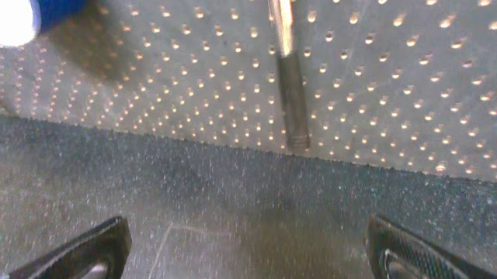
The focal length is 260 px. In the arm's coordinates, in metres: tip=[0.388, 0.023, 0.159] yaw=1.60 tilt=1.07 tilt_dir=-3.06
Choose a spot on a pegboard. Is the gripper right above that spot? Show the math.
Pegboard: at (152, 67)
Spot straight below the gripper: (264, 267)
Error right in the image ≈ -0.095 m
Error up in the image ≈ 0.150 m
Image right, in the arm's axes = (cos(yaw), sin(yaw)) = (cos(1.60), sin(1.60)) = (-0.029, 1.000)
Image up, in the arm's axes = (-sin(yaw), cos(yaw)) = (-1.000, -0.029)
Move = error right × image right + error up × image up = -0.095 × (-0.029, 1.000) + 0.150 × (-1.000, -0.029) = (-0.147, -0.099) m
Goal = tip + move = (0.388, 0.023) + (-0.147, -0.099) = (0.241, -0.076) m
Length of the move = √((-0.147)² + (-0.099)²) = 0.177 m
Lined up (within 0.02 m)? 0.177 ≥ 0.02, so no
